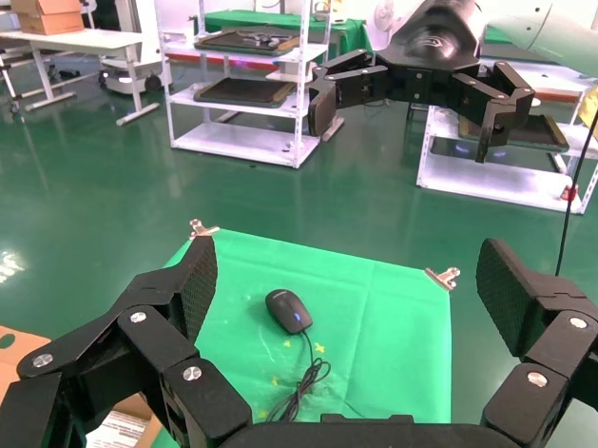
Taking min over x of the image's centre point and the box at (42, 14), which would be picked, the centre or the object?
Answer: the object
If you stood opposite the camera facing the lens, which side is the box at (42, 14) on, right or left?
Answer: right
